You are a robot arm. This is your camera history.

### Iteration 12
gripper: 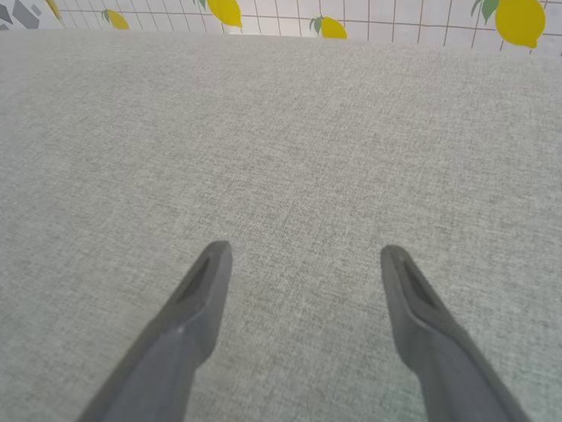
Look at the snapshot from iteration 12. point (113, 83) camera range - 257 mm
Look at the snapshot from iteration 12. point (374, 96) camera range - 206 mm

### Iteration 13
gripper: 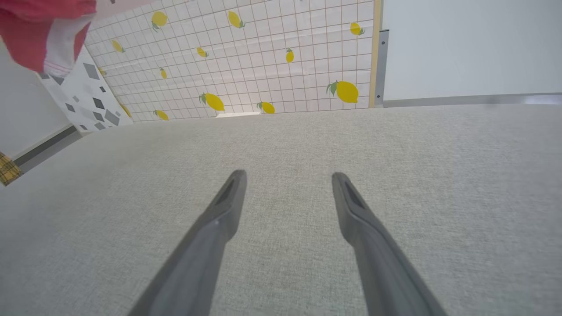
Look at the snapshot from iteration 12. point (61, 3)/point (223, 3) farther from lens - point (61, 3)

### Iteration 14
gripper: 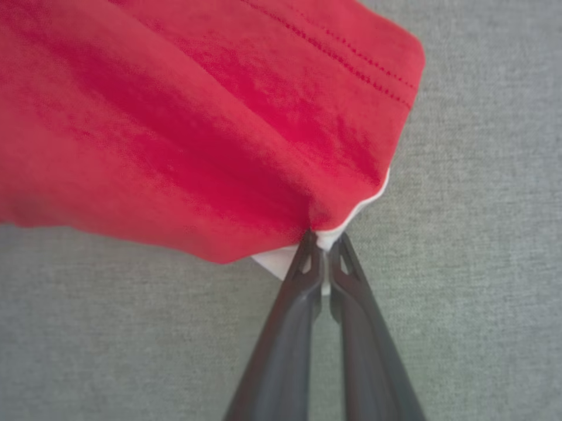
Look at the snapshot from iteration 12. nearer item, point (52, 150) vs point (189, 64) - point (52, 150)
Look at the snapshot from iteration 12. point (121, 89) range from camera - 250 mm
